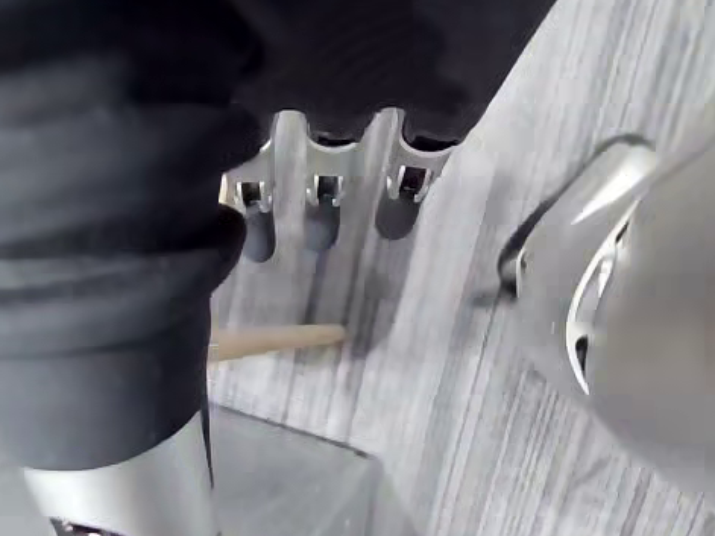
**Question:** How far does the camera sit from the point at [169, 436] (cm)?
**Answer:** 6.2 centimetres

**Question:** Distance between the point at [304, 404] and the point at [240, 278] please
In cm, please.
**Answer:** 21.6 centimetres

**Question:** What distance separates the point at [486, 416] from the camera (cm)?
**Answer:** 61.1 centimetres

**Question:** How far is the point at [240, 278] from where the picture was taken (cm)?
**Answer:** 70.3 centimetres

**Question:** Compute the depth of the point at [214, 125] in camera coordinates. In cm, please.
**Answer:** 5.2 centimetres

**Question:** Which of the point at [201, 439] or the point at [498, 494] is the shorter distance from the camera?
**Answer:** the point at [201, 439]

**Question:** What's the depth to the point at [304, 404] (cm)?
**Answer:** 66.8 centimetres

